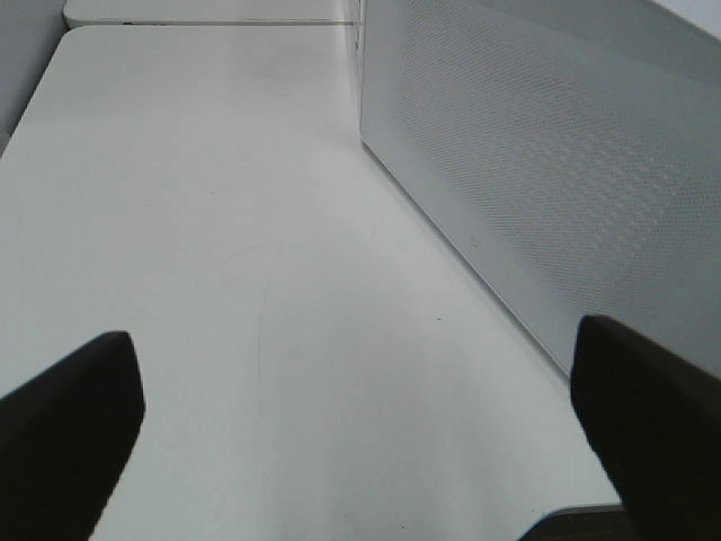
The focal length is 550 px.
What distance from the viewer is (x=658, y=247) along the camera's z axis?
0.919 feet

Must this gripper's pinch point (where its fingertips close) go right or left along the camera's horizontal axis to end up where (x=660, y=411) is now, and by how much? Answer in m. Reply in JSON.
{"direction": "right", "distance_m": 0.050}

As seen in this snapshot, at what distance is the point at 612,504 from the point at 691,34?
0.270 m

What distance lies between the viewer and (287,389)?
0.383m

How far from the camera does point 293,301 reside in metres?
0.431

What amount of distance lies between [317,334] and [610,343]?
1.043 feet

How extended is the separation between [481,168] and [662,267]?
14.1 centimetres

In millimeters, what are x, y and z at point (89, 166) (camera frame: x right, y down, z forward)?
(-251, -74, 523)

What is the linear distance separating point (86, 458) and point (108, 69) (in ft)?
2.040

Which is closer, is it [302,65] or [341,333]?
[341,333]

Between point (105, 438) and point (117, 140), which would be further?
point (117, 140)

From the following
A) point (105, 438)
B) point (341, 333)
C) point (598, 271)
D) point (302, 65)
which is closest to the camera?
point (105, 438)

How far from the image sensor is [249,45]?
66.8 cm

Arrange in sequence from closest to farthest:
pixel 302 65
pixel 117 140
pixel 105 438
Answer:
pixel 105 438 < pixel 117 140 < pixel 302 65

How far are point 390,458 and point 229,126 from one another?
0.366 m

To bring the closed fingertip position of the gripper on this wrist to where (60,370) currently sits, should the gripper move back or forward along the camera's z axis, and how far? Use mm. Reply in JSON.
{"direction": "back", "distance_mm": 23}

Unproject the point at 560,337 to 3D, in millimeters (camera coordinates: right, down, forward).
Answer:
(137, 62, 380)

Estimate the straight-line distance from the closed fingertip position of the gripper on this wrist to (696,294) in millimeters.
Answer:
221

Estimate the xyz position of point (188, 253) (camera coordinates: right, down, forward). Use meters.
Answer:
(-0.140, 0.006, 0.459)

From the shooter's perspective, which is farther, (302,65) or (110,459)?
(302,65)

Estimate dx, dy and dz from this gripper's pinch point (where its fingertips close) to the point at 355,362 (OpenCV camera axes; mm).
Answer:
(-2, 52, 277)

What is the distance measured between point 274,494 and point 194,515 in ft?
0.155

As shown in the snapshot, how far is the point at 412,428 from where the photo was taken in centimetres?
36.8

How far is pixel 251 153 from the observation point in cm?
54.1

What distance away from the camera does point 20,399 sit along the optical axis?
8.9cm

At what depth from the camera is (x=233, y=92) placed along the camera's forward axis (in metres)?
0.605

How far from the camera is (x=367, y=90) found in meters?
0.499
